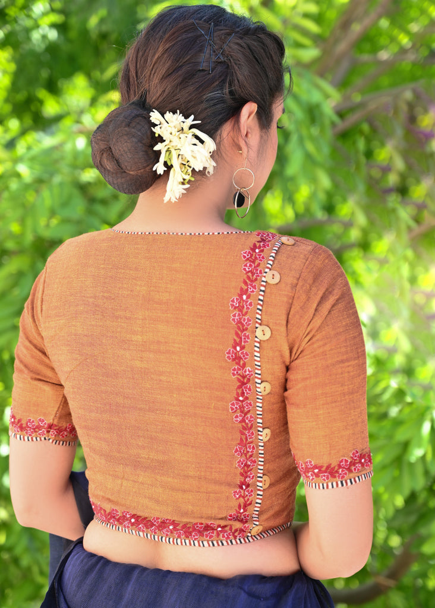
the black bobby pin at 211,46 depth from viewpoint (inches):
39
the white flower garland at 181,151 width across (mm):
58
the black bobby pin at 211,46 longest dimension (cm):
5
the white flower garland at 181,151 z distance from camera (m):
0.98
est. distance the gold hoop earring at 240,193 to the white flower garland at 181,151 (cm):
11
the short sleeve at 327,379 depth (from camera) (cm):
94
